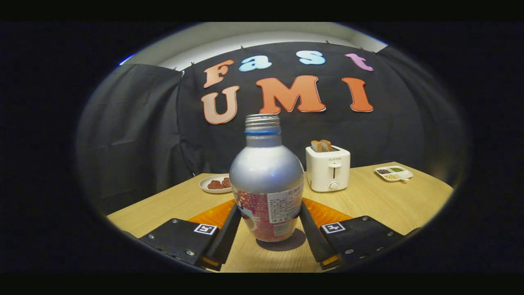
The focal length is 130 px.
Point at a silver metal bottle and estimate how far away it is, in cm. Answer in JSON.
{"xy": [266, 171], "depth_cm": 9.7}
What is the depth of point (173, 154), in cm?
101.5
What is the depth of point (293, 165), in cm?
10.6
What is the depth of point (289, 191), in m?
0.100
